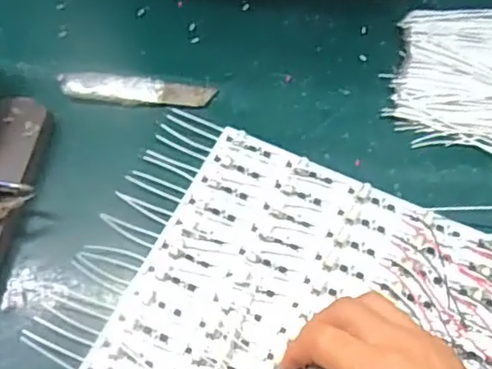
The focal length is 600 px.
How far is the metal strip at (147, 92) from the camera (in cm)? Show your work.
Edges: (59, 83), (213, 98)
True size ≈ 11.0 cm
Size in pixels = √((213 − 59)² + (98 − 83)²) = 155 px
Distance = focal length × true size ÷ size in pixels = 600 × 11.0 ÷ 155 = 42.6 cm
